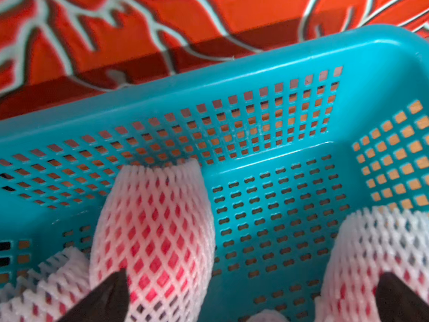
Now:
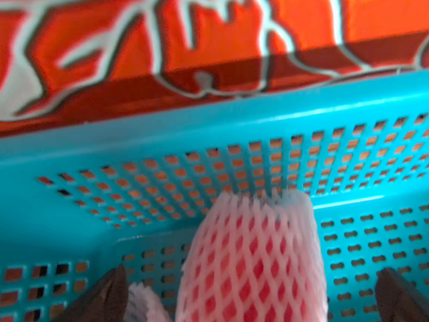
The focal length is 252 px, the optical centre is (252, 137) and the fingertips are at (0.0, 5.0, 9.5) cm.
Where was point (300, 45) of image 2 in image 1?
[191, 39]
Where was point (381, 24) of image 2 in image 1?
[253, 16]
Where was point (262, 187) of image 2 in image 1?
[167, 160]
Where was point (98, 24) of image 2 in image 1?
[1, 39]
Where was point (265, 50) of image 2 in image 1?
[161, 46]
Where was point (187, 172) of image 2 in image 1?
[92, 153]
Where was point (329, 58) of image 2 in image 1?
[222, 47]
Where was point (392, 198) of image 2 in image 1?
[285, 157]
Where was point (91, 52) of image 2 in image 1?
[3, 63]
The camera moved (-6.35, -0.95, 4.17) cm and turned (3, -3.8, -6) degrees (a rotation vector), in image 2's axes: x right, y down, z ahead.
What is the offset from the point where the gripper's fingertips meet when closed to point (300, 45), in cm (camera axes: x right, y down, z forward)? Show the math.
Match in image 1: (191, 39)
Lens distortion: small
With the camera's turn undone = (191, 39) rotated by (-3, 3.8, 6) degrees = (219, 50)
Parallax in x = 219 - 300 = -81 px
Pixels from centre = 219 - 252 = -33 px
Depth = (focal length * move right - pixels from centre * move ahead) / parallax = (252 * (-6.35) - (-33) * 4.17) / (-81) = (-1600.2 - (-137.61)) / (-81) = -1462.59 / (-81) = 18.1 cm
Right of the camera ≈ 3.4 cm
Down from the camera ≈ -6.2 cm
Offset = (right, down, depth) - fingertips = (3.4, -6.2, 18.1) - (0.0, 5.0, 9.5) = (3.4, -11.2, 8.6) cm
If I closed now, would that point be between the fingertips? no
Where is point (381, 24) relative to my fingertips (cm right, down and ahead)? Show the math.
Match in image 1: (253, 16)
Lens distortion: small
With the camera's turn undone = (253, 16) rotated by (-3, 3.8, 6) degrees = (281, 33)
Parallax in x = 281 - 381 = -100 px
Pixels from centre = 281 - 252 = 29 px
Depth = (focal length * move right - pixels from centre * move ahead) / parallax = (252 * (-6.35) - 29 * 4.17) / (-100) = (-1600.2 - 120.93) / (-100) = -1721.13 / (-100) = 17.2 cm
Right of the camera ≈ 8.8 cm
Down from the camera ≈ -7.2 cm
Offset = (right, down, depth) - fingertips = (8.8, -7.2, 17.2) - (0.0, 5.0, 9.5) = (8.8, -12.2, 7.7) cm
If I closed now, would that point be between the fingertips? no
